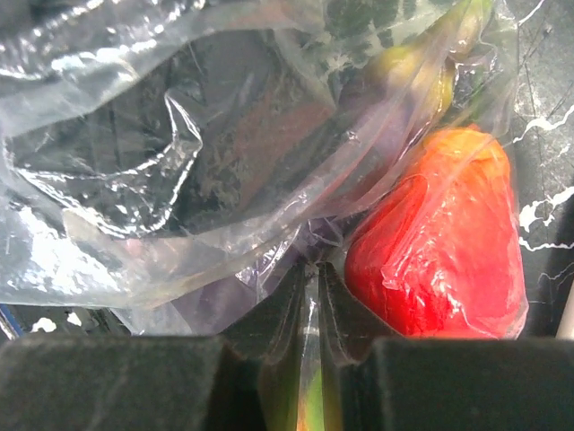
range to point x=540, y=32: 13 centimetres.
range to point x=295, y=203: 13 centimetres.
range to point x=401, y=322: 11 centimetres.
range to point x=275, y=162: 13 centimetres.
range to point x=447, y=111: 14 centimetres.
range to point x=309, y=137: 13 centimetres.
